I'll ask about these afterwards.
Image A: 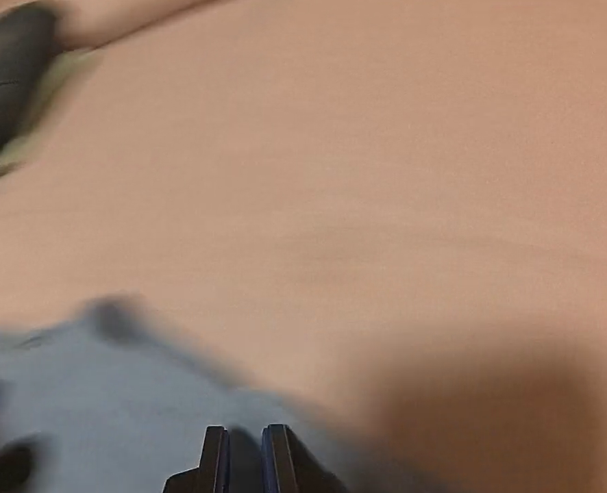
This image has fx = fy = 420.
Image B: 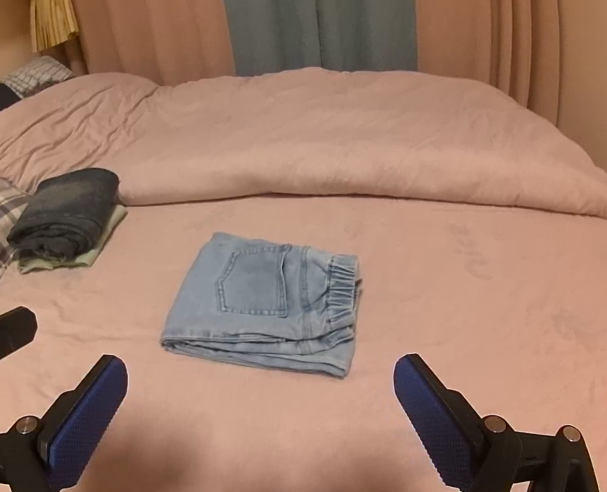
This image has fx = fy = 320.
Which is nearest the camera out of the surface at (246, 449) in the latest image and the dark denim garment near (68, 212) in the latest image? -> the surface at (246, 449) in the latest image
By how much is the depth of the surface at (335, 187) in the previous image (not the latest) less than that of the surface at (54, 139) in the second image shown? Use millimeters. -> 560mm
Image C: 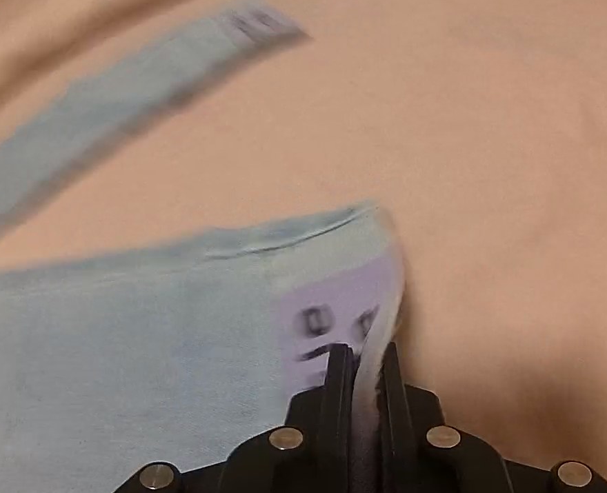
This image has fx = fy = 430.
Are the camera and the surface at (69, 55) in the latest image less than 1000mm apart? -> yes
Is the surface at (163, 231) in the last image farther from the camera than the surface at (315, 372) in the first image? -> yes
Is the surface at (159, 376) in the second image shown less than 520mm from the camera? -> yes
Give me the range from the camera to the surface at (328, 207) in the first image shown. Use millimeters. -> roughly 186mm
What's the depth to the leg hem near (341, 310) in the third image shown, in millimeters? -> roughly 153mm
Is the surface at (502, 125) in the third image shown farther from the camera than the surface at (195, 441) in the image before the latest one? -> no
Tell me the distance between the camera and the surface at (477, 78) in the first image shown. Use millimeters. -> roughly 207mm
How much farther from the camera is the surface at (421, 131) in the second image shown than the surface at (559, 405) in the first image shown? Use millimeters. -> 576mm
